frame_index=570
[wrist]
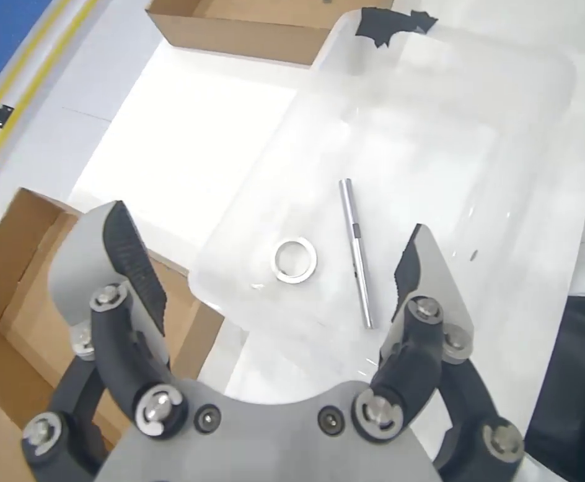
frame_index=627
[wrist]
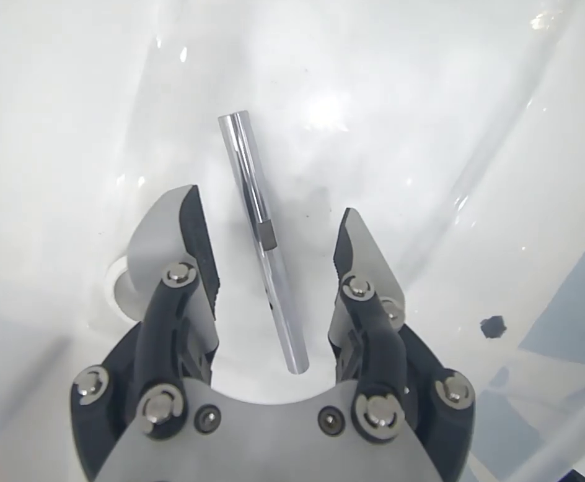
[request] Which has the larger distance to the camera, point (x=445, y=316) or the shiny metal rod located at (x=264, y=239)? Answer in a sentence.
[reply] Comparing point (x=445, y=316) with the shiny metal rod located at (x=264, y=239), the object at greater depth is point (x=445, y=316).
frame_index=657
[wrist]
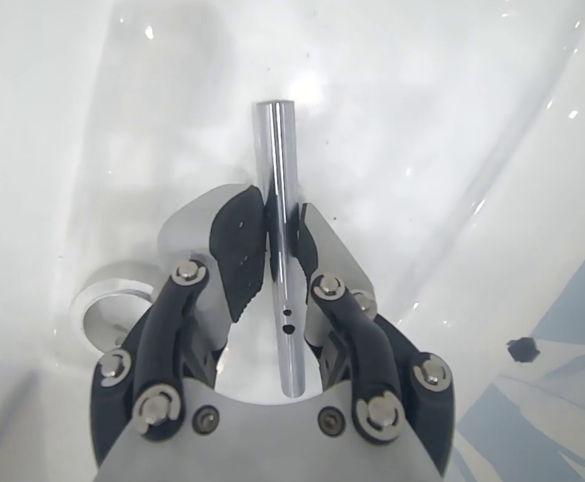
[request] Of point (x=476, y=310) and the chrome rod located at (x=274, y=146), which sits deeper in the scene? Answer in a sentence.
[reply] Between point (x=476, y=310) and the chrome rod located at (x=274, y=146), the more distant from the lens is point (x=476, y=310).
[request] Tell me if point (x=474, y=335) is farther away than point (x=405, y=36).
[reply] Yep.
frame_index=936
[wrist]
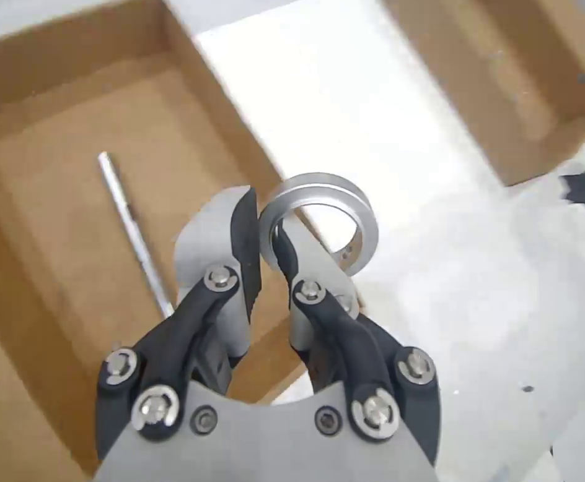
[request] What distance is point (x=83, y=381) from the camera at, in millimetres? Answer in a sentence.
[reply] Point (x=83, y=381) is at a depth of 210 millimeters.
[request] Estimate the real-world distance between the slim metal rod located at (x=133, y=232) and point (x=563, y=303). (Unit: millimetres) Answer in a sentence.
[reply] In the real scene, the slim metal rod located at (x=133, y=232) and point (x=563, y=303) are separated by 562 millimeters, point to point.
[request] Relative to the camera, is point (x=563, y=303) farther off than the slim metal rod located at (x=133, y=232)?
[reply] Yep.
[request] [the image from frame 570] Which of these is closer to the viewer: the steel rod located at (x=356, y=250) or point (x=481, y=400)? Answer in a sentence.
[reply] Between the steel rod located at (x=356, y=250) and point (x=481, y=400), the one more in the foreground is point (x=481, y=400).
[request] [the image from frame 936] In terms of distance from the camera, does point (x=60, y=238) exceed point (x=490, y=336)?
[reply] Nope.
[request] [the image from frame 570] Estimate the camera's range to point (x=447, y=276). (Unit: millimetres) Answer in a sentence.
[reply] The range from the camera to point (x=447, y=276) is 105 millimeters.
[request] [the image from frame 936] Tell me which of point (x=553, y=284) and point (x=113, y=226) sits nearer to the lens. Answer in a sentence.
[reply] Of point (x=553, y=284) and point (x=113, y=226), the lower depth value goes to point (x=113, y=226).
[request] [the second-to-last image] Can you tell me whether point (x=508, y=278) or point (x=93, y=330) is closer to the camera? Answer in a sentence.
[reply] For point (x=508, y=278) versus point (x=93, y=330), closer to the camera is point (x=93, y=330).
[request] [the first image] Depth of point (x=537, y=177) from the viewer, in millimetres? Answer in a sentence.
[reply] The depth of point (x=537, y=177) is 293 millimeters.
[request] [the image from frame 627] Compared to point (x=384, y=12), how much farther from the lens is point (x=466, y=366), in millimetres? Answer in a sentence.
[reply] Taking point (x=384, y=12) as the reference, point (x=466, y=366) is farther away by 94 millimeters.
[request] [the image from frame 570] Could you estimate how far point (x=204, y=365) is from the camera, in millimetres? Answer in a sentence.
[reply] In camera coordinates, point (x=204, y=365) has a depth of 312 millimeters.
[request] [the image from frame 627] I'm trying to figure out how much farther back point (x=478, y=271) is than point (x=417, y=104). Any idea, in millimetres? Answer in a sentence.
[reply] Seen from the camera, point (x=478, y=271) lies further off than point (x=417, y=104) by about 44 millimeters.
